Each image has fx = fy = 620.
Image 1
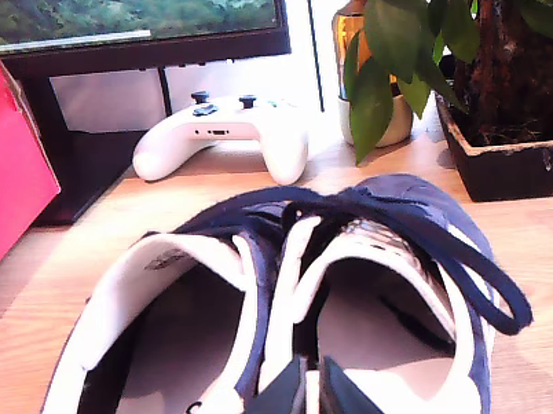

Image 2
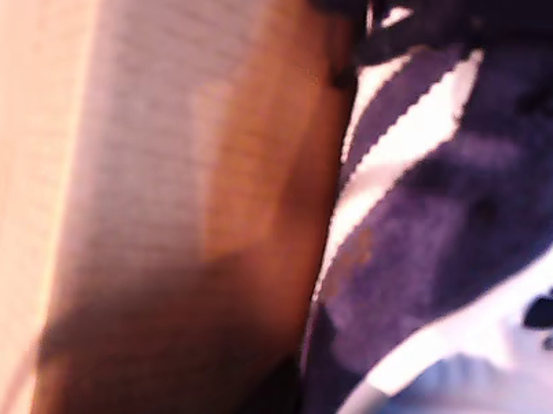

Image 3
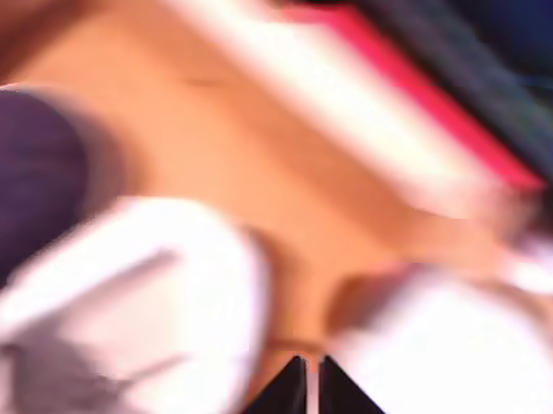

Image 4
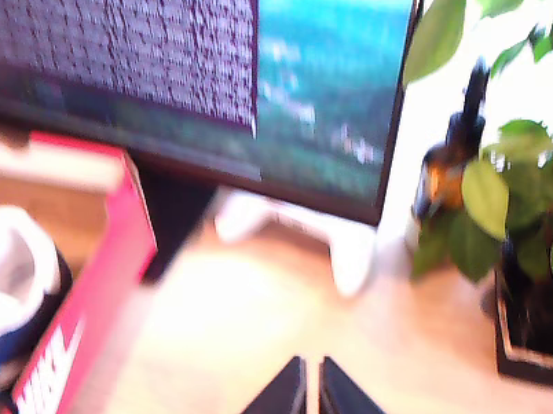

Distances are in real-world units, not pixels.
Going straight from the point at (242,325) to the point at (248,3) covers 0.269 meters.
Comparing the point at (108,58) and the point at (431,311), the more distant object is the point at (431,311).
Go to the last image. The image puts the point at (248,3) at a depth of 0.405 meters.
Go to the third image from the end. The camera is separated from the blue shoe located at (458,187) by 0.080 meters.
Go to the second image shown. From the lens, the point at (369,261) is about 0.087 meters away.
